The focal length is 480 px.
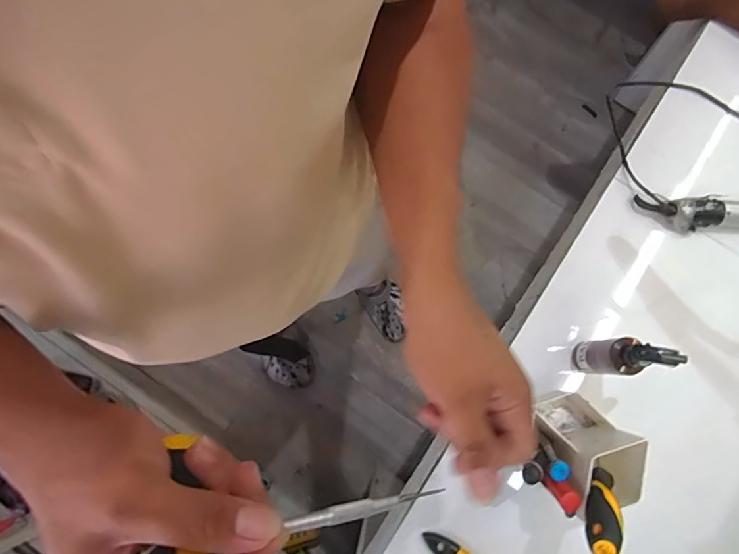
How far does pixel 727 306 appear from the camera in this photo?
0.556 m

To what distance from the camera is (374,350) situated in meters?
1.349

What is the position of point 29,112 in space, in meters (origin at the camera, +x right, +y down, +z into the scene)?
(-0.105, -0.051, 0.162)

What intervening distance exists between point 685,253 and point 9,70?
651 millimetres

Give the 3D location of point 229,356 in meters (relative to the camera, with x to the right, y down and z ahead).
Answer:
(-0.373, 0.217, 1.351)

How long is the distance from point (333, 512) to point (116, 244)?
0.561 ft

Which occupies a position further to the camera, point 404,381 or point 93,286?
point 404,381

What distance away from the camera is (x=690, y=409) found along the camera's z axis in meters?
0.545

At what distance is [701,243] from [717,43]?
300 millimetres

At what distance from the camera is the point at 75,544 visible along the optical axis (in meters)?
0.221

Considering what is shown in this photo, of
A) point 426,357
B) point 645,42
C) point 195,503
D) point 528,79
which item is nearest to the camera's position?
point 195,503

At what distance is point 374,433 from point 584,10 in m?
1.434

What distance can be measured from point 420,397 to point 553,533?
742 mm

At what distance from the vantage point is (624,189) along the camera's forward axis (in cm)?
59.6

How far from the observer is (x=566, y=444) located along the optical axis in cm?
47.1

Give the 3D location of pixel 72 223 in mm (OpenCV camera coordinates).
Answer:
(-119, -22, 208)

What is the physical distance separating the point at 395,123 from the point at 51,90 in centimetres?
22.1

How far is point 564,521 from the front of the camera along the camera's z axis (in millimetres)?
529

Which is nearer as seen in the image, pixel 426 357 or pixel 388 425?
pixel 426 357

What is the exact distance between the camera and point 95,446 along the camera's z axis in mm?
241

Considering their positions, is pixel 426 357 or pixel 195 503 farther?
pixel 426 357

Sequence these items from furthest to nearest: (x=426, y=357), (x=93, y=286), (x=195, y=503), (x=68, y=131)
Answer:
(x=426, y=357) > (x=93, y=286) > (x=195, y=503) > (x=68, y=131)

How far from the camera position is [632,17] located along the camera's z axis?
1.345 m
